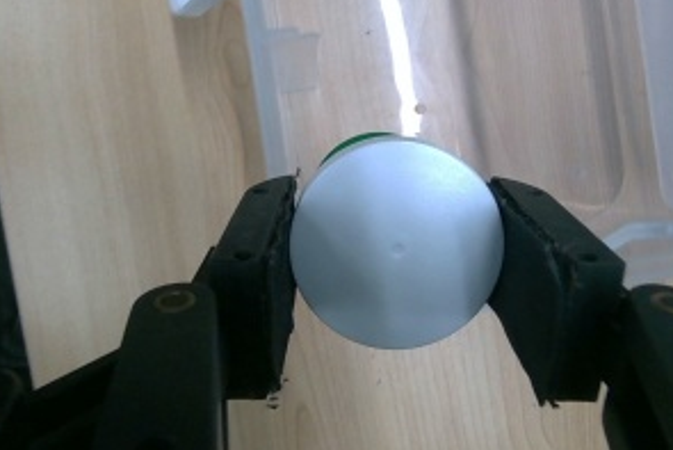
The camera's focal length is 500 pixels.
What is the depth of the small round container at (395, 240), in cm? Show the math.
True size ≈ 4.0 cm
Opposite edges: (396, 135), (396, 348)
Apparent size = 348 - 135 = 213 px
Depth = focal length * true size / apparent size = 500 * 4.0 / 213 = 9.4 cm
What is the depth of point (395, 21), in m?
0.259
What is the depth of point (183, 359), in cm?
6.0
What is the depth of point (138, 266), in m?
0.254
